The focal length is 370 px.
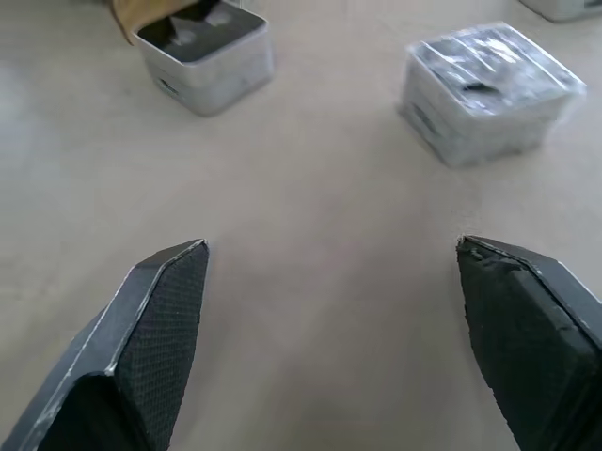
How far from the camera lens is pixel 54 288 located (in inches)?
3.99

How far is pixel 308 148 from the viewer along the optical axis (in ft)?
0.426

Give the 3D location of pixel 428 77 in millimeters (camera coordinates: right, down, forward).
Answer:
(43, -48, 120)

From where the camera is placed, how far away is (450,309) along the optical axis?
3.59 inches

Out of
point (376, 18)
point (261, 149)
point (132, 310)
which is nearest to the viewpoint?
point (132, 310)

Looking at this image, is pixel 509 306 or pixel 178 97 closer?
pixel 509 306

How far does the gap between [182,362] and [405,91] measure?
0.115 m

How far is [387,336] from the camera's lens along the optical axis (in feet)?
0.289

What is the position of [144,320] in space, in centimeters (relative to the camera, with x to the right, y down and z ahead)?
(-2.6, 1.7, 6.4)

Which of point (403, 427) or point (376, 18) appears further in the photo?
point (376, 18)

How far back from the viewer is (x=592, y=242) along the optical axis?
0.102 metres

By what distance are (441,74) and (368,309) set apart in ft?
0.261

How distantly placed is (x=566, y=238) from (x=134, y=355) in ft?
0.370

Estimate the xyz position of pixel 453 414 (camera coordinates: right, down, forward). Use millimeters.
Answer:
(32, 38, 74)

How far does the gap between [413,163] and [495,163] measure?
0.089 feet

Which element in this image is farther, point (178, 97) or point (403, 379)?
point (178, 97)

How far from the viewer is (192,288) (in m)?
0.090

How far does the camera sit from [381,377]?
82 millimetres

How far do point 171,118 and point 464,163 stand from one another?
0.360ft

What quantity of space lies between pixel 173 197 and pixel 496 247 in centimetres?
9.3

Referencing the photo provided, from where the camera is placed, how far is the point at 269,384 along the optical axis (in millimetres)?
83

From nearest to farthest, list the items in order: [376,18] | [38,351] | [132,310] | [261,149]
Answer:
[132,310] < [38,351] < [261,149] < [376,18]

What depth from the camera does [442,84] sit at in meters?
0.116
